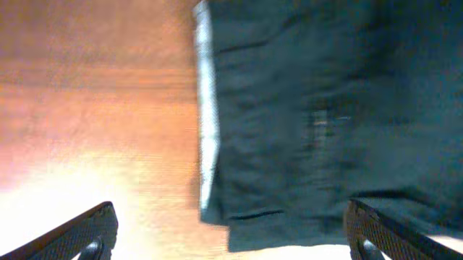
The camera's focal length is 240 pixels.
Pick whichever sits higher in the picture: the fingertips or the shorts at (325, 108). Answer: The shorts at (325, 108).
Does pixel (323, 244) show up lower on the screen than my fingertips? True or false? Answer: True.
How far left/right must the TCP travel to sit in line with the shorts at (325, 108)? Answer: Right 9.4 cm.
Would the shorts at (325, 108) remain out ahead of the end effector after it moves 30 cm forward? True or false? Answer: False.
